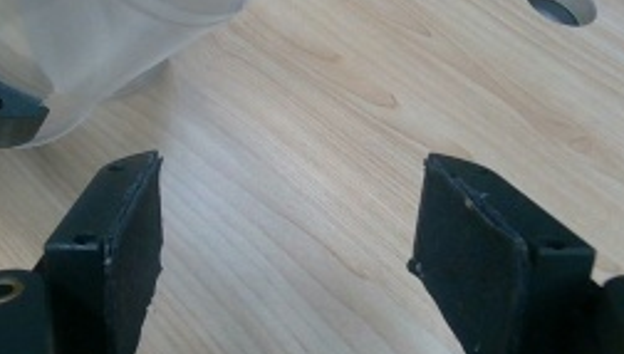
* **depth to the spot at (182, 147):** 26.0 cm
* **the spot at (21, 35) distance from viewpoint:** 10.9 cm
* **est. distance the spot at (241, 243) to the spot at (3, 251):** 10.2 cm
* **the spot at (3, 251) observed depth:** 21.3 cm
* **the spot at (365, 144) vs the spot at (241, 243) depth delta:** 4.6 cm
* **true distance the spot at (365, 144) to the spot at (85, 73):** 18.8 cm
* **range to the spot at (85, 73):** 11.5 cm
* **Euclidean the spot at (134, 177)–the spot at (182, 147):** 17.5 cm
